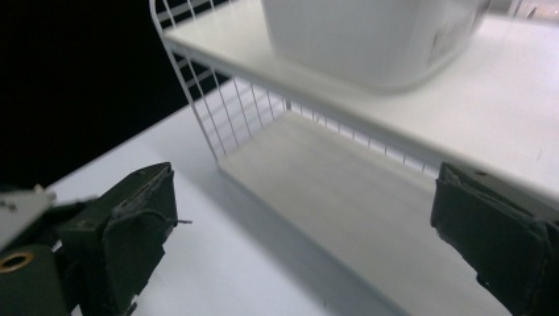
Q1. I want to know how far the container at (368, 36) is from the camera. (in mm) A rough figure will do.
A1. 137

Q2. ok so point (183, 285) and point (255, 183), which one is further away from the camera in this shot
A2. point (255, 183)

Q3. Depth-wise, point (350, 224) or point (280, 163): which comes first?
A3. point (350, 224)

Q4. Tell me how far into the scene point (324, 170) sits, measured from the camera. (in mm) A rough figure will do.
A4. 373

